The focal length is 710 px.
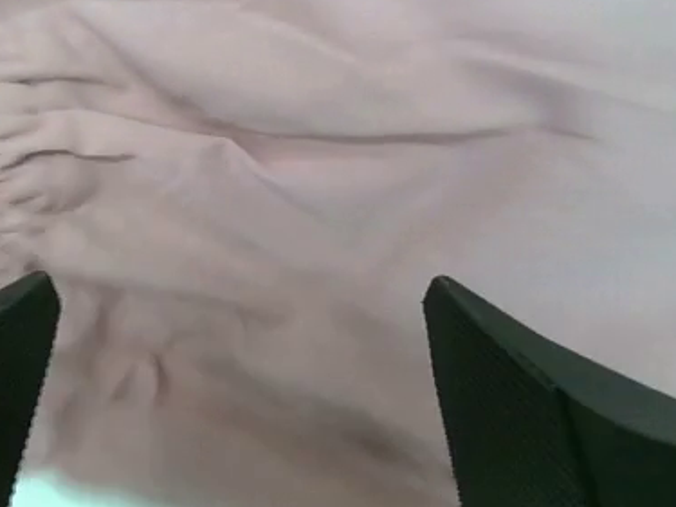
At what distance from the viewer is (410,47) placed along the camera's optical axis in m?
0.270

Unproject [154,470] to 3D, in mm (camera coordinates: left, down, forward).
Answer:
(78, 92, 304)

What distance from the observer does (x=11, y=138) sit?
280 mm

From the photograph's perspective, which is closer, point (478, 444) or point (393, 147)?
point (478, 444)

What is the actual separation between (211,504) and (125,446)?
0.144 feet

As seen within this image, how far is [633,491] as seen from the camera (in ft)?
0.242

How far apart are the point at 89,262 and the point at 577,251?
194 millimetres

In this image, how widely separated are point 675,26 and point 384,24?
105mm

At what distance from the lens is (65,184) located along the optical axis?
283 mm

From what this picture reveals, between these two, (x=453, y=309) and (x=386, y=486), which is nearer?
(x=453, y=309)

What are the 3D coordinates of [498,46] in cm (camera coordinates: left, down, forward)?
(-5.9, -7.7, 27.1)

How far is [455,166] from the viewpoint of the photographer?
282mm

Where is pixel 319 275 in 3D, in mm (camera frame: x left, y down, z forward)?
(8, 8, 282)

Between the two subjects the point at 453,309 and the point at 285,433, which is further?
the point at 285,433

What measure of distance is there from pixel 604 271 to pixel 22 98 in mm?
239

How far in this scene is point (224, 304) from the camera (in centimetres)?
28.5

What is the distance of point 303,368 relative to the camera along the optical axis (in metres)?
0.286

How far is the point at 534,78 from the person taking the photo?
27.4 centimetres

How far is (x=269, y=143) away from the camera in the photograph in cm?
28.0

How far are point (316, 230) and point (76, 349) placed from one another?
0.365 ft

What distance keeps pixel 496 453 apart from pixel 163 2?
0.220 m
